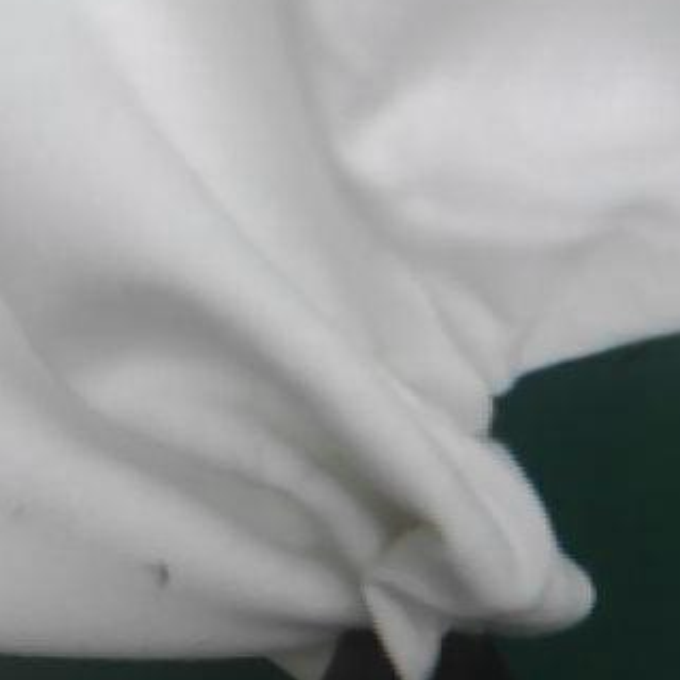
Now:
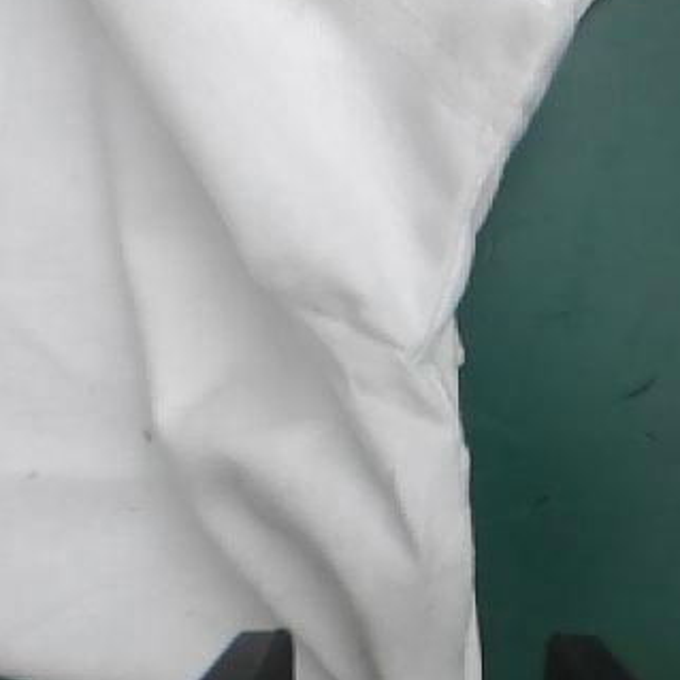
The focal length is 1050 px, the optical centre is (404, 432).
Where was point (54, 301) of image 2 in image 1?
out of view
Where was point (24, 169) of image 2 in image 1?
out of view
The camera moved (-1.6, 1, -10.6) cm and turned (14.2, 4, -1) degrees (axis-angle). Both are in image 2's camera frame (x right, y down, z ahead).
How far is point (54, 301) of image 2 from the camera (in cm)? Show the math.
Same point in image 1: out of view, so can't triangulate
Depth by eye: about 23.6 cm
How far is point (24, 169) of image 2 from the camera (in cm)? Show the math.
Same point in image 1: out of view, so can't triangulate
Depth by eye: about 23.4 cm
